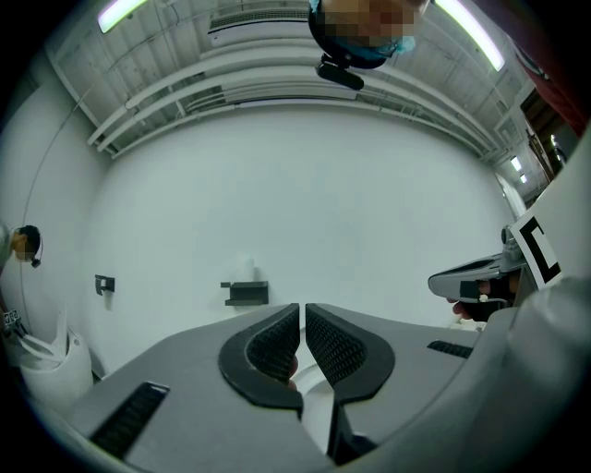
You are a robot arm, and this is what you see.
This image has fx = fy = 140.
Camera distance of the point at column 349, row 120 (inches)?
36.6in
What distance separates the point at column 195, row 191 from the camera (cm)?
64.7cm
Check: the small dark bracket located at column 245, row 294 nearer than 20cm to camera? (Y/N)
N
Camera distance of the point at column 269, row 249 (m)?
0.571m
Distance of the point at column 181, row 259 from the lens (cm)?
53.5cm
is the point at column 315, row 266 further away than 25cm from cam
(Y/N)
Y
